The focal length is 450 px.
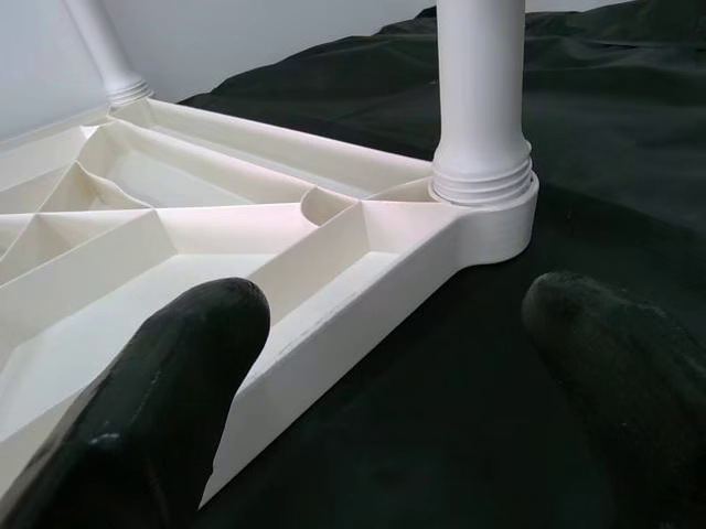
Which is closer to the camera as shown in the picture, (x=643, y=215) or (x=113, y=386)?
(x=113, y=386)

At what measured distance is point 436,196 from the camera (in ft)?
0.753

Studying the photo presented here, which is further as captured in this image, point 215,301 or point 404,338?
point 404,338

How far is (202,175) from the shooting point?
1.192 ft

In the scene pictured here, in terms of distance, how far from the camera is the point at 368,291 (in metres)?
0.187

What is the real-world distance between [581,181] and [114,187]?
343mm

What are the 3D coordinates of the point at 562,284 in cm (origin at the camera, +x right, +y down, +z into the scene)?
(4.0, 0.4, 8.7)

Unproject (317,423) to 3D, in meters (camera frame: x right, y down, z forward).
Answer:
(-0.017, 0.069, 0.195)

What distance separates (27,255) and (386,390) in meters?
0.234

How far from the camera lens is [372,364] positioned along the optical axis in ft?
0.697

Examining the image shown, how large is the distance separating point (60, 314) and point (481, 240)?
23.3 centimetres

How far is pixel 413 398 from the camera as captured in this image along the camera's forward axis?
197 mm

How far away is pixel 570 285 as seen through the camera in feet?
0.277

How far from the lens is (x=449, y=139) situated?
208 mm

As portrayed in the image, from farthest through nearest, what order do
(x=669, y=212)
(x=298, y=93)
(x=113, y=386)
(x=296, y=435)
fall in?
(x=298, y=93) > (x=669, y=212) > (x=296, y=435) > (x=113, y=386)

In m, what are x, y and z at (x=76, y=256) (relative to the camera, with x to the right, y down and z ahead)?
(-0.157, -0.004, 0.253)

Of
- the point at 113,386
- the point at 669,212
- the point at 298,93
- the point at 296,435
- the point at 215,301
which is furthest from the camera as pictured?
the point at 298,93

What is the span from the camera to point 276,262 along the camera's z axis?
206 millimetres

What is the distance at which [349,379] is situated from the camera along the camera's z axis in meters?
0.209

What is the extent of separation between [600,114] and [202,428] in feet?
1.306

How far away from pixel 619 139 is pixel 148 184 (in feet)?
1.235

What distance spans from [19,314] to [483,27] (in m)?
0.267

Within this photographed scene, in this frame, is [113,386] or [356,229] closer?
[113,386]
